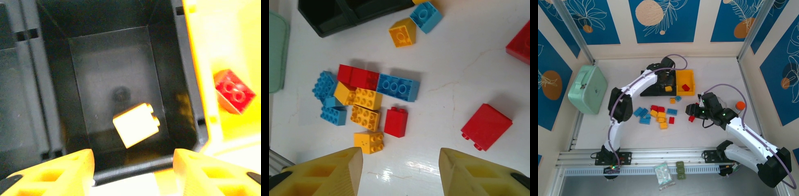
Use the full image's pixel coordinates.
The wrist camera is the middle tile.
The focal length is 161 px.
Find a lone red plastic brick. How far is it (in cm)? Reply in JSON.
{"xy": [486, 125], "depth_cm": 16.1}
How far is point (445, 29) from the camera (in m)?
0.222
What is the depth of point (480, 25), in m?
0.196
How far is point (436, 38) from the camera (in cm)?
22.9
